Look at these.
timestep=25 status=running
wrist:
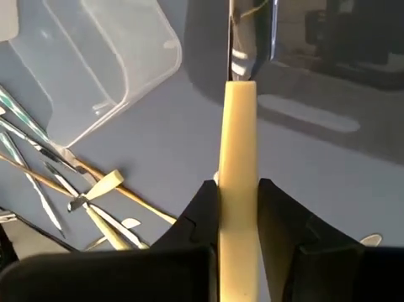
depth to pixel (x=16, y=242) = 76.6 centimetres.
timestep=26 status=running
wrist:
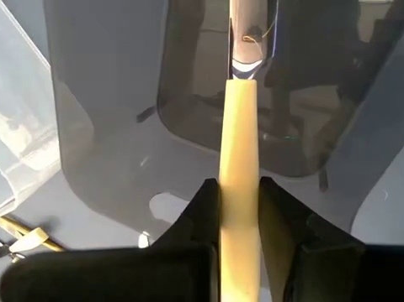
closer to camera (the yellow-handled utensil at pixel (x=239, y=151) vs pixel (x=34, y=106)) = The yellow-handled utensil at pixel (x=239, y=151).
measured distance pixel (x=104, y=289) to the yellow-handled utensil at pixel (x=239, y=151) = 6.8 centimetres.
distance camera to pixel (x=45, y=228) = 34.8 centimetres.
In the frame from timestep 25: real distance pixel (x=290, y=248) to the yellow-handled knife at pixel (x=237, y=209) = 3.3 centimetres.
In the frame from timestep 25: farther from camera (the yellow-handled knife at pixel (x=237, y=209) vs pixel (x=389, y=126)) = Pixel (x=389, y=126).
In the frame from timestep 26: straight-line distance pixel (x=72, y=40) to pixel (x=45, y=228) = 25.9 centimetres.
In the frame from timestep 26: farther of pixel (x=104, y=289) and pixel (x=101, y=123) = Pixel (x=101, y=123).
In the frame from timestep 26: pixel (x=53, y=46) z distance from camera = 20.3 centimetres.
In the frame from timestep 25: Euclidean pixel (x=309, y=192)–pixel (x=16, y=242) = 84.1 centimetres.
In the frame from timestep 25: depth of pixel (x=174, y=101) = 26.7 centimetres.
